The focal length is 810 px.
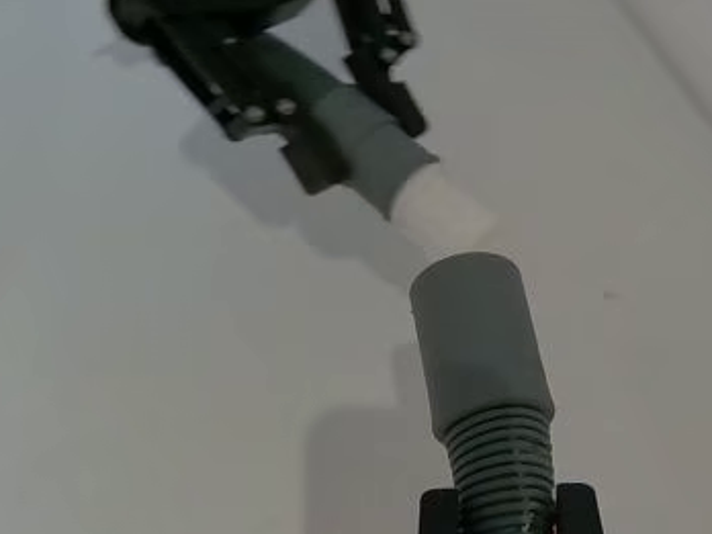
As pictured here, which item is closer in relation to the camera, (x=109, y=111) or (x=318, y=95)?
(x=318, y=95)

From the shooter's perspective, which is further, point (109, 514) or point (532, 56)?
point (532, 56)

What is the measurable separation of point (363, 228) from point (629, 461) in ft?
0.475

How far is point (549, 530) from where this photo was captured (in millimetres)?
156

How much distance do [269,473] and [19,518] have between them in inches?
2.89

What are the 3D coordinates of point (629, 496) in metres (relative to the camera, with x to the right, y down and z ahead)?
(0.106, 0.089, 0.295)

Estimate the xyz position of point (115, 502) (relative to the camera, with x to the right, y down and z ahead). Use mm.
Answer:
(-72, 72, 250)

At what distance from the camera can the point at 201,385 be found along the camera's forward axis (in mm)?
283

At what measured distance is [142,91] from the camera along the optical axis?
0.350 meters

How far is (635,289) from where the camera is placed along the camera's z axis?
367 mm

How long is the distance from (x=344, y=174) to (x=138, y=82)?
14.9 cm

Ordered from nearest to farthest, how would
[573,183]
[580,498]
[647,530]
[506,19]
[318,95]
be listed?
[580,498] < [318,95] < [647,530] < [573,183] < [506,19]

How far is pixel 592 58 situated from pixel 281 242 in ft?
0.826

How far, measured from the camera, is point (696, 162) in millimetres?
443

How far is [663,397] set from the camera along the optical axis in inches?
13.01

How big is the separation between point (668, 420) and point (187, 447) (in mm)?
194

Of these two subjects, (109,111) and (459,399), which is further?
(109,111)

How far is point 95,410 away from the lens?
267 millimetres

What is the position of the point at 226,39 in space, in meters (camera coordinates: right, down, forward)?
(-0.035, -0.062, 0.236)

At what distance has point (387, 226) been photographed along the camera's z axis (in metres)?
0.345

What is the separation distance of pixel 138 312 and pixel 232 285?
0.035 metres

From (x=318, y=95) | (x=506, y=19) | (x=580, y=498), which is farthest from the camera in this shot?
(x=506, y=19)

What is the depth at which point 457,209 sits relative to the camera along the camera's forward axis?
0.744 feet
